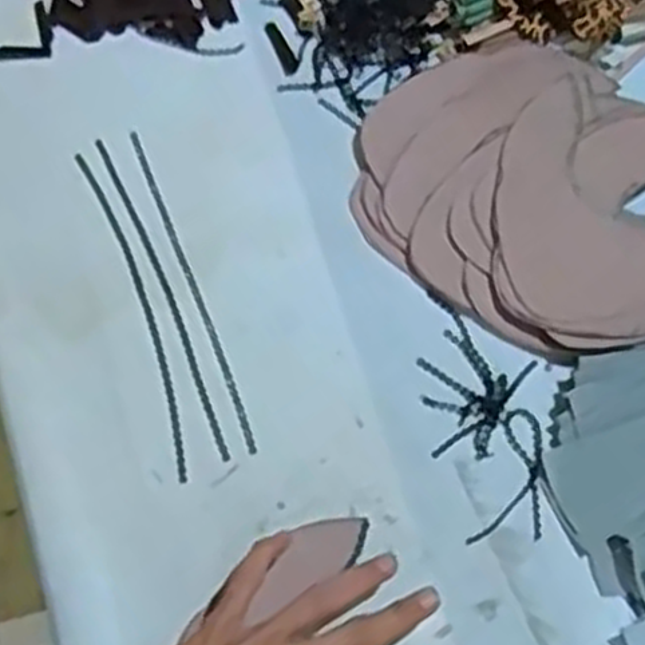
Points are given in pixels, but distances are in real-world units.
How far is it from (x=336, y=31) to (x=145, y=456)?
0.329 meters

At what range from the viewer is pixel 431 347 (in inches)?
25.77

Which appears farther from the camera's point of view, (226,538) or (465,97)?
(465,97)

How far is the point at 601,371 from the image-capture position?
24.18 inches

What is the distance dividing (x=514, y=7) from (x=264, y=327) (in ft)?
0.927

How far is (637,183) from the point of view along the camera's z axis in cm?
67.7

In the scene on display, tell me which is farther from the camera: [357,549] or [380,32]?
[380,32]

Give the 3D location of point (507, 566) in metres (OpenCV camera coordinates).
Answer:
(0.111, 0.146, 0.607)

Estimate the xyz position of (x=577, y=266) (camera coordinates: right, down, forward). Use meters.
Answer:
(0.165, -0.036, 0.652)

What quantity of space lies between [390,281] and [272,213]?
0.314 ft

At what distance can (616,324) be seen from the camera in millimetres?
627

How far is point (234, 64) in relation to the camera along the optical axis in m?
0.736

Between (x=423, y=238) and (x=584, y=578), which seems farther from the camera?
(x=423, y=238)

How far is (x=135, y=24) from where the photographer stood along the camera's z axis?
2.438 ft

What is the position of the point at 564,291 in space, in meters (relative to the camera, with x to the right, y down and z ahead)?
(0.154, -0.020, 0.645)

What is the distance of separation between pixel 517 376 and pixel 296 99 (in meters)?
0.254

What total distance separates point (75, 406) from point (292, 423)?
0.133 meters

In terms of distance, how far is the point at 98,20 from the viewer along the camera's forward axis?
746 mm

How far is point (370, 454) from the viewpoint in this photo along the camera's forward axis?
0.634 m

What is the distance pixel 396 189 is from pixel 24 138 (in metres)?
0.256

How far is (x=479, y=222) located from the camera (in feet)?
2.202
